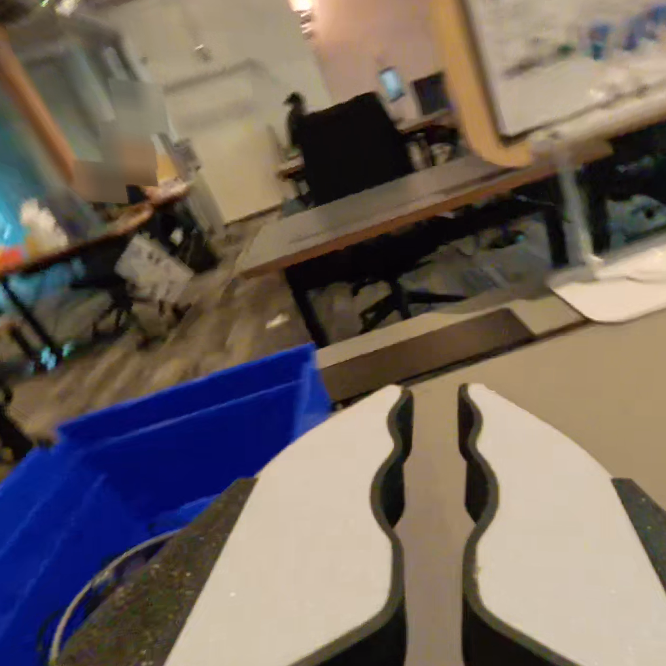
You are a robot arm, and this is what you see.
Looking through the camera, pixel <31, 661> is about 33 cm away.
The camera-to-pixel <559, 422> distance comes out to 38 cm.
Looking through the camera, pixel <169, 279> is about 439 cm away.
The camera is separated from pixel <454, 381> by 49 cm.
